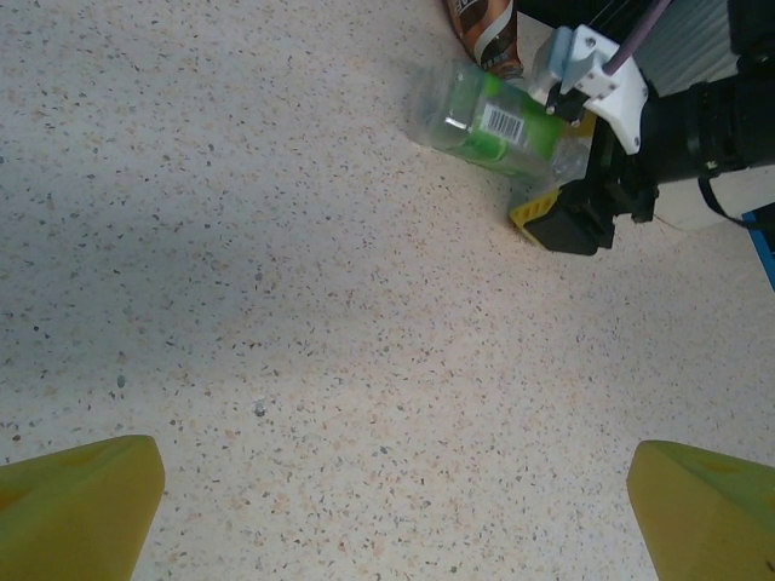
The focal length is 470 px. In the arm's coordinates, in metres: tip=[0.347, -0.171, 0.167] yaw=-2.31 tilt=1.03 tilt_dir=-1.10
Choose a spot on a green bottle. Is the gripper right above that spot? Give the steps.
Green bottle: at (491, 119)
Going straight down, the gripper lands at: (225, 492)
Offset right in the image ≈ 0.128 m
Offset up in the image ≈ 0.238 m
Image right, in the arm's axes = (cos(yaw), sin(yaw)) = (cos(-2.31), sin(-2.31)) = (-0.674, -0.739)
Image up, in the arm's axes = (-sin(yaw), cos(yaw)) = (0.739, -0.674)
Move = offset right · image right + offset up · image up = 0.128 · (-0.674, -0.739) + 0.238 · (0.739, -0.674) = (0.090, -0.255) m
Target = tip + move = (0.347, -0.171) + (0.090, -0.255) = (0.437, -0.426) m
Distance to move = √(0.090² + (-0.255)²) = 0.270 m
Lined up (within 0.02 m)? 0.270 ≥ 0.02, so no
